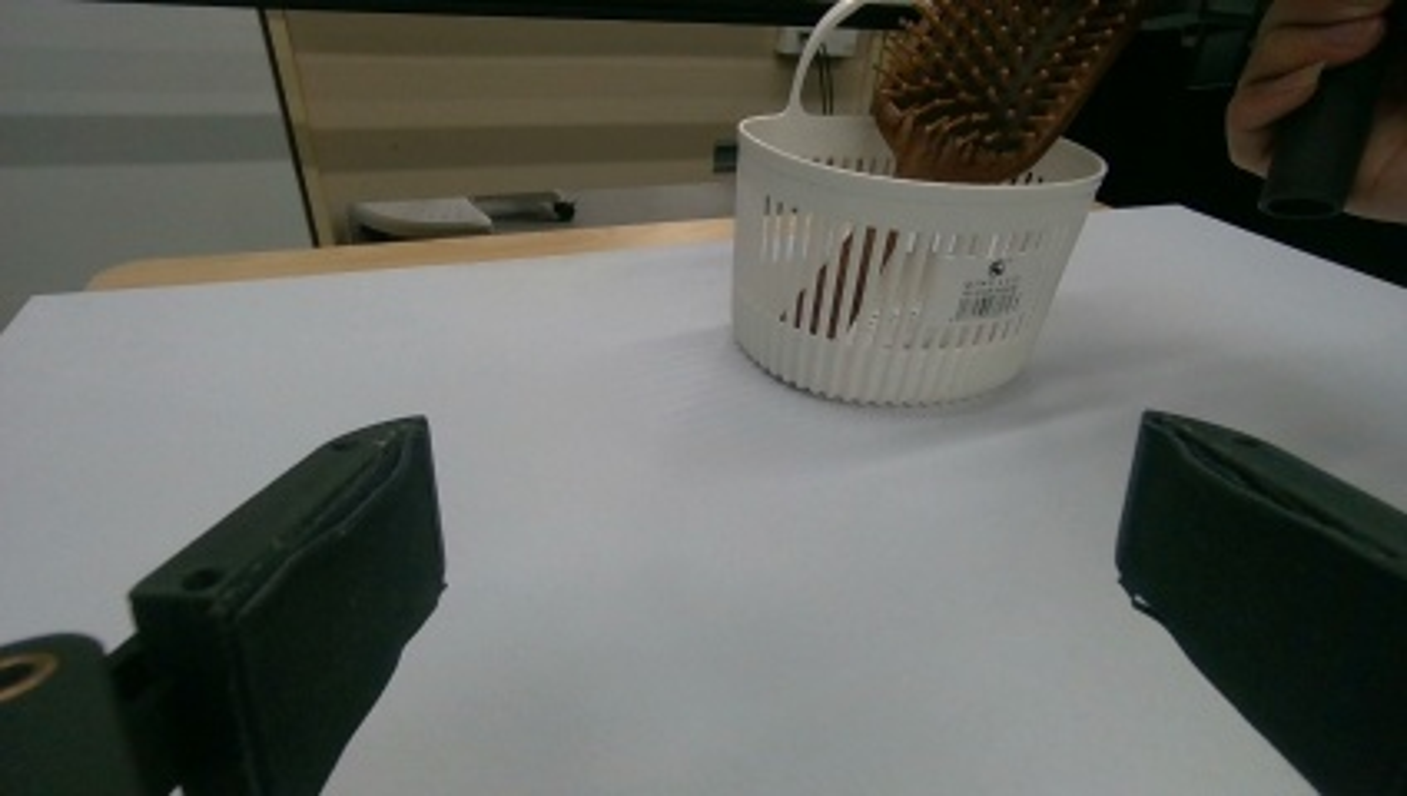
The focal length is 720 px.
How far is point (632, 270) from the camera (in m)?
0.428
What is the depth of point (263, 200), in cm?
123.8
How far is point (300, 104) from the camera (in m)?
1.209
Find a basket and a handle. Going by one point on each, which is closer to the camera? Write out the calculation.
Basket: pixel (897, 273), depth ≈ 27.8 cm
Handle: pixel (808, 58), depth ≈ 32.6 cm
Compare the depths: 27.8 < 32.6
Answer: basket
